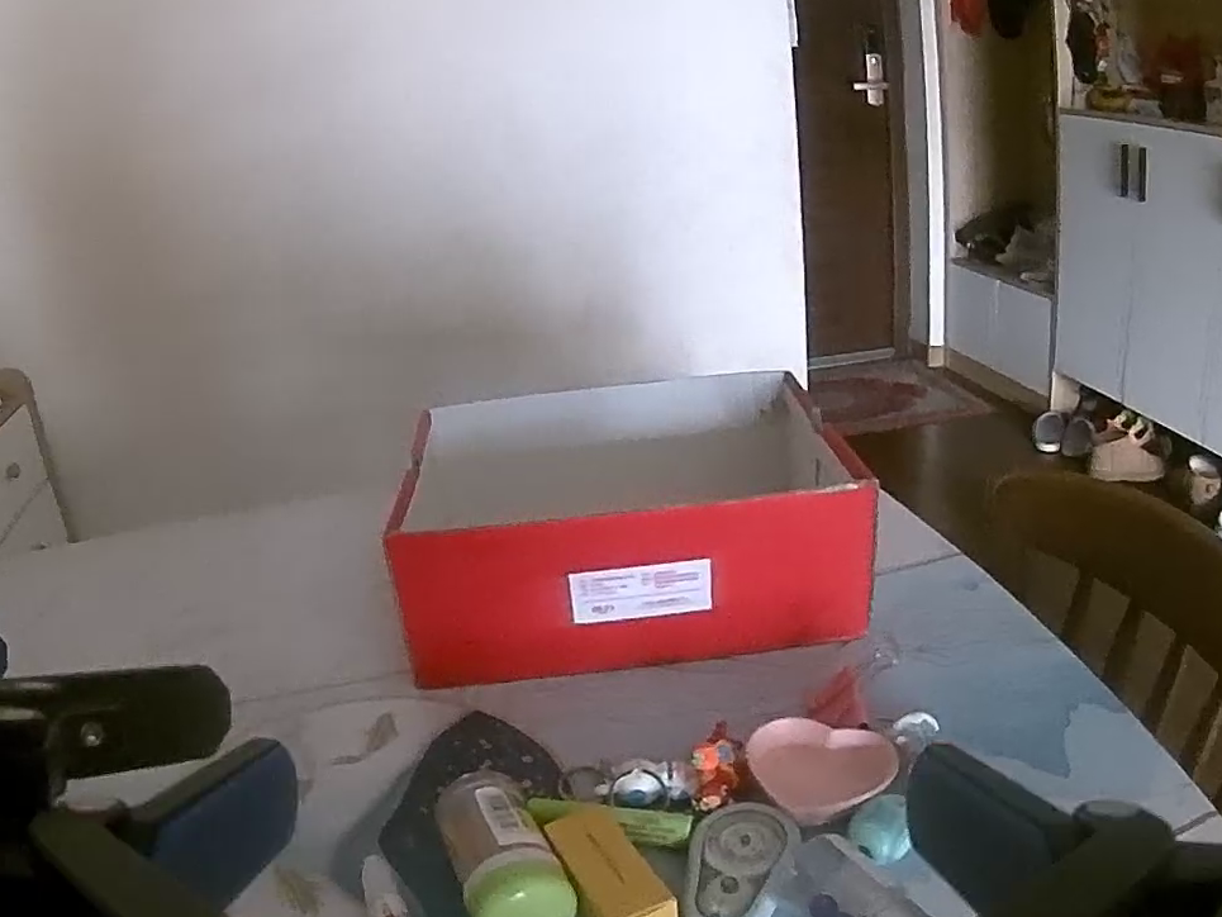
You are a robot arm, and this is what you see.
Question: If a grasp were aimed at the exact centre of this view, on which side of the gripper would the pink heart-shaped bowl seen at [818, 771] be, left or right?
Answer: right

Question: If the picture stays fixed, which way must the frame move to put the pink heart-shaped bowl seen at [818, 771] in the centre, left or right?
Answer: right

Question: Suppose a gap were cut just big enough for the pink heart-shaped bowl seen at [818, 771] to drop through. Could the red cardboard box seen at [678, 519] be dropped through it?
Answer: no

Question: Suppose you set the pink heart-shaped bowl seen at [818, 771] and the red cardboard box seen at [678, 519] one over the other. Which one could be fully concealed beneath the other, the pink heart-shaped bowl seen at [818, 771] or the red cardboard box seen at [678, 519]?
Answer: the pink heart-shaped bowl

